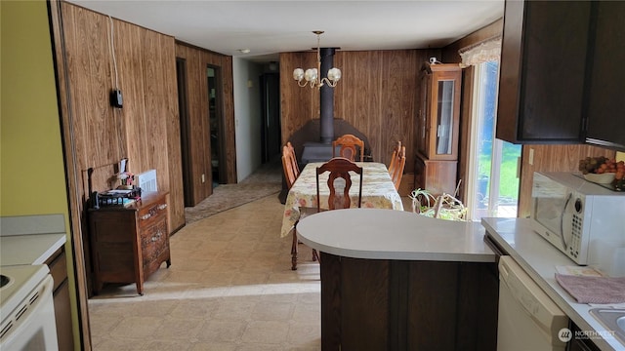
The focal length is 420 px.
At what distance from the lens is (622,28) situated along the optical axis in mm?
1482

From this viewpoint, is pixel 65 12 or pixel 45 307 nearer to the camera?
pixel 45 307

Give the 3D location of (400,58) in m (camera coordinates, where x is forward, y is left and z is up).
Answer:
(6.28, -1.31, 1.74)

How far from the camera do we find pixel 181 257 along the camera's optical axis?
12.8ft

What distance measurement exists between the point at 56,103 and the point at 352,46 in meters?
4.50

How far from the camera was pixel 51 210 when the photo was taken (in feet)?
6.64

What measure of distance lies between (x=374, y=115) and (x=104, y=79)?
408cm

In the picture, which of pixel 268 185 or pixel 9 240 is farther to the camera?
pixel 268 185

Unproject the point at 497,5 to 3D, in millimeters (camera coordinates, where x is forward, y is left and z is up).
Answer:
(3209, -1400, 1289)

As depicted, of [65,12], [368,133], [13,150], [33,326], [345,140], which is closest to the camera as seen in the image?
[33,326]

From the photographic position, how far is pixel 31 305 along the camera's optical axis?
1.54 metres

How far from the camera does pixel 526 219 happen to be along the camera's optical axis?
207 centimetres

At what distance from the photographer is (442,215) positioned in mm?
4113

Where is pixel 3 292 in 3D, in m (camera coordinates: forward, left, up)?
(1.45, 1.06, -0.40)

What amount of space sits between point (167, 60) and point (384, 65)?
3241mm

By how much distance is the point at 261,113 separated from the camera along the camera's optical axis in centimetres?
917

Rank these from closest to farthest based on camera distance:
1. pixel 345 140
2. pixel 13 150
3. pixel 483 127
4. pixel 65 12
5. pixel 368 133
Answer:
pixel 13 150, pixel 65 12, pixel 483 127, pixel 345 140, pixel 368 133

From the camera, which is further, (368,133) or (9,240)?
(368,133)

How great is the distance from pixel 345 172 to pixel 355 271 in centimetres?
137

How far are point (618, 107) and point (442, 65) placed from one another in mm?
3661

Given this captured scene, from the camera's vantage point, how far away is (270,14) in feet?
11.1

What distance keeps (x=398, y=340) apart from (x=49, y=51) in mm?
2063

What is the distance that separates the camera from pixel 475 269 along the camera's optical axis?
1.89 m
